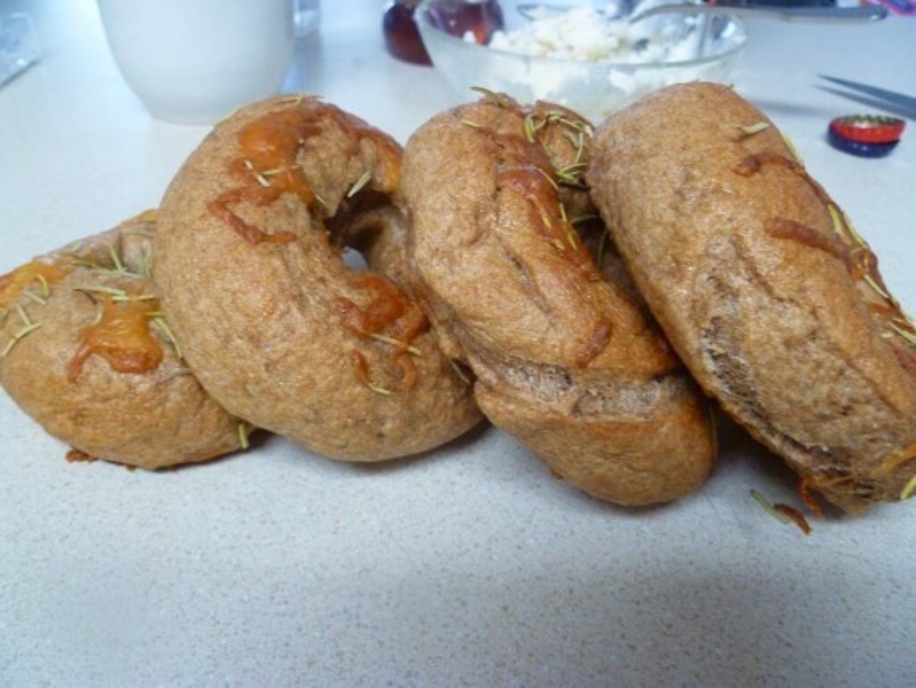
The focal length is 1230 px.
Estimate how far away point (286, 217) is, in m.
0.303
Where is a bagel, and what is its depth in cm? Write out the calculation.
Position in the image: (545, 303)
Endpoints: (442, 113), (658, 502)
Size in the image = √((658 - 442)² + (502 - 113)²) = 445 px
Physical size ≈ 10.5 cm
Distance = focal length × physical size / size in the image = 1230 × 10.5 / 445 = 29.0 cm
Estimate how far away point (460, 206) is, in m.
0.289
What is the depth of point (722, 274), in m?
0.274
